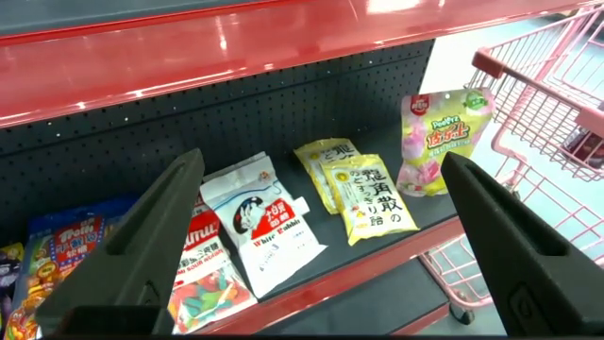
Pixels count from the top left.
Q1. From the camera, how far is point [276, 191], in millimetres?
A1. 555

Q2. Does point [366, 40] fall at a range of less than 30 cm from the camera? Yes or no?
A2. Yes.

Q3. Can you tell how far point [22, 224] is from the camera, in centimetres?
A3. 52.4

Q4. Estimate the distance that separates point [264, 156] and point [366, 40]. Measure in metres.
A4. 0.454

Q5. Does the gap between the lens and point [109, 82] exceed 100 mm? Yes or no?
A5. Yes.

